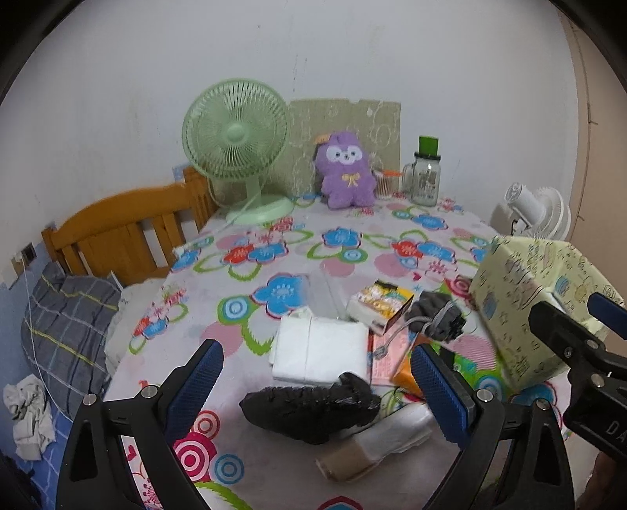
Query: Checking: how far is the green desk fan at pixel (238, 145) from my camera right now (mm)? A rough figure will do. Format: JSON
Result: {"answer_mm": 391}
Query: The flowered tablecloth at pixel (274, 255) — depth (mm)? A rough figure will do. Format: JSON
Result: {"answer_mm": 412}
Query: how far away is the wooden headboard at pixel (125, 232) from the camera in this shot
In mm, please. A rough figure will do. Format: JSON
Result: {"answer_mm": 635}
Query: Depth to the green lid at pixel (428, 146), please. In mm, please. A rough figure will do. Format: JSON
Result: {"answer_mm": 498}
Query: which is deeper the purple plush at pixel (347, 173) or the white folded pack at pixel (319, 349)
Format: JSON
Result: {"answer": "purple plush"}
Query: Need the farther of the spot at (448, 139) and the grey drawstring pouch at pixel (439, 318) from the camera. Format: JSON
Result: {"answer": "spot at (448, 139)"}
